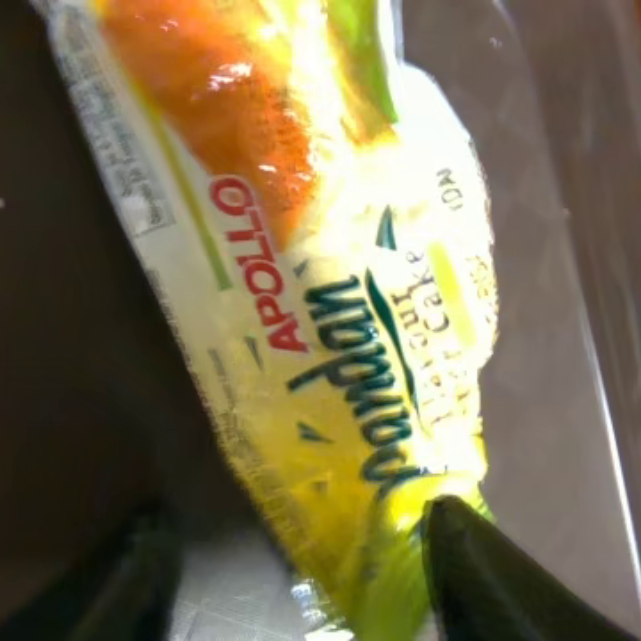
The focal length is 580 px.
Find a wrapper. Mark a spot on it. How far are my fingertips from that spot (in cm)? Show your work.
Where the fingertips would meet: pixel (291, 525), depth ≈ 9.5 cm
Wrapper: pixel (282, 145), depth ≈ 8.2 cm
Ahead = object depth - fingertip depth = 8.2 - 9.5 = -1.3 cm
Right of the fingertips ≈ -0.1 cm
Down from the fingertips ≈ -5.9 cm
Straight-line distance = √(ahead² + right² + down²) = √((-1.3)² + (-0.1)² + (-5.9)²) = 6.0 cm
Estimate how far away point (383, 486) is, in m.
0.084
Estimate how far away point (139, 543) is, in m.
0.077
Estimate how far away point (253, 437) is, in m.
0.084
